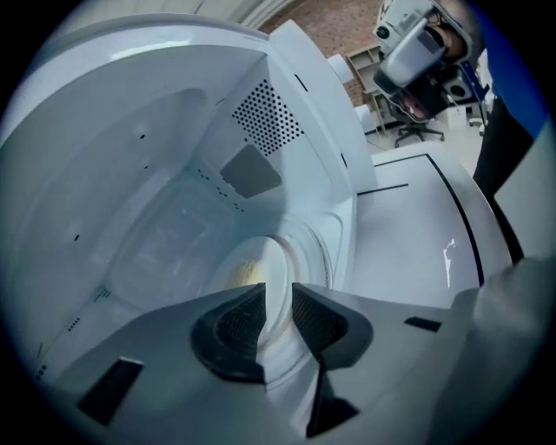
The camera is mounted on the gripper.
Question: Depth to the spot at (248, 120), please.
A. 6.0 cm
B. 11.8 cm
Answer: B

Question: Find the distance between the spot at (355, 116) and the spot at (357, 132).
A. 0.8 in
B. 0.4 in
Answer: A

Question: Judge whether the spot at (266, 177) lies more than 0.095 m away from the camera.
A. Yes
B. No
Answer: A

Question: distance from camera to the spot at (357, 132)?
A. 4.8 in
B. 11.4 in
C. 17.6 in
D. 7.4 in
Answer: A

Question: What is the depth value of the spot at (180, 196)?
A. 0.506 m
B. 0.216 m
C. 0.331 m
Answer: B

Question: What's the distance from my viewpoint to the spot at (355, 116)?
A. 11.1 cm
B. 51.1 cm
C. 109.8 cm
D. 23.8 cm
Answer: A

